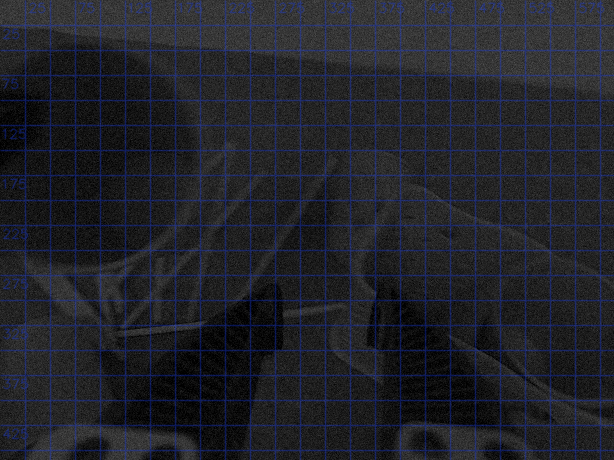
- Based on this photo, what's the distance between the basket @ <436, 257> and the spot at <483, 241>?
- 1.5 in.
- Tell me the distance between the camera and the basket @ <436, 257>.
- 11.2 in.
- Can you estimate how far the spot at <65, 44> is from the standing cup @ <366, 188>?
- 9.8 in.
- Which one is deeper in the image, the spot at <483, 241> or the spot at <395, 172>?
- The spot at <395, 172>.
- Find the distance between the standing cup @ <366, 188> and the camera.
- 14.0 in.
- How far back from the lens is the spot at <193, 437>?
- 3.1 in.
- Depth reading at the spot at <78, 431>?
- 2.8 in.
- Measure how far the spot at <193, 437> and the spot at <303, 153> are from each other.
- 15.3 in.
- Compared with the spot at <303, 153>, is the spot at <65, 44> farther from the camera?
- Nope.
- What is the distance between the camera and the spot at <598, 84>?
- 20.3 in.
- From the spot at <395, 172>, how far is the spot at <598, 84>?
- 13.2 in.
